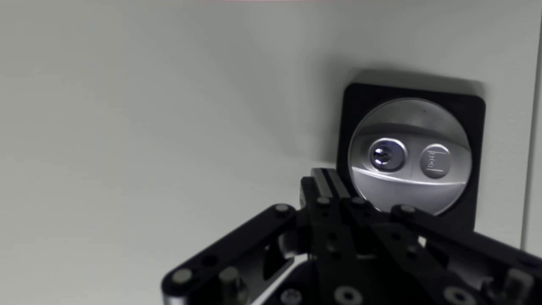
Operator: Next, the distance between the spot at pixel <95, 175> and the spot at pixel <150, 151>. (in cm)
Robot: Around 4.3 centimeters, point to point.
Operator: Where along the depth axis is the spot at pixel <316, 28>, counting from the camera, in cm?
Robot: Estimated at 18.4 centimeters.
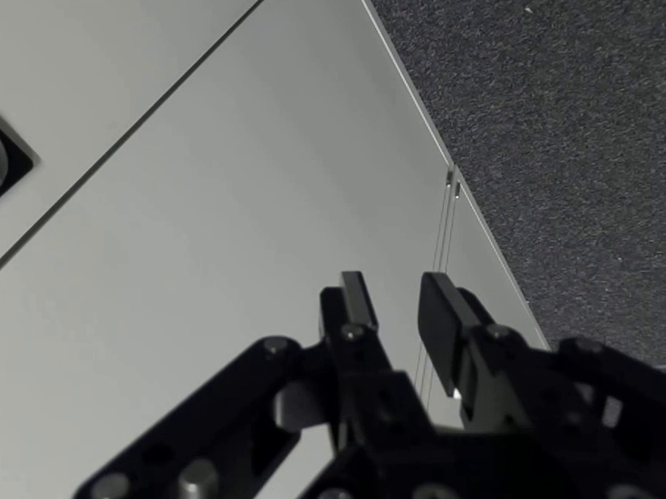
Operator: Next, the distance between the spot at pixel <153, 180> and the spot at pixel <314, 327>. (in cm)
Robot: Around 29.0 centimeters, point to point.
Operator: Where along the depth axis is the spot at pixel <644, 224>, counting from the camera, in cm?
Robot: Estimated at 138.4 centimeters.
